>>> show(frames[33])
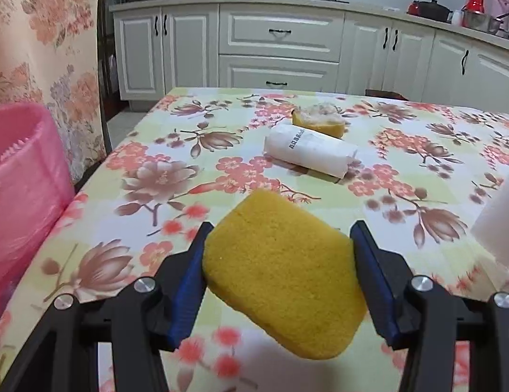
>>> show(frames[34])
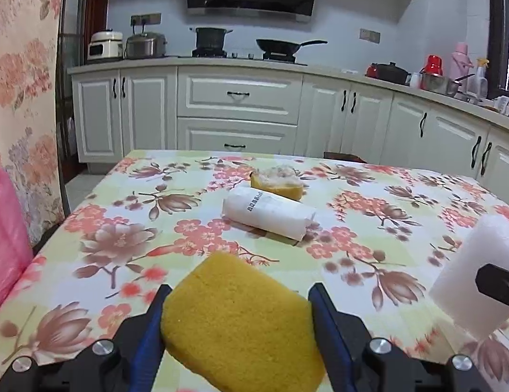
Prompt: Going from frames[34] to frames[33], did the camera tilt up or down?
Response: down

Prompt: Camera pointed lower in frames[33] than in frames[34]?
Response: yes

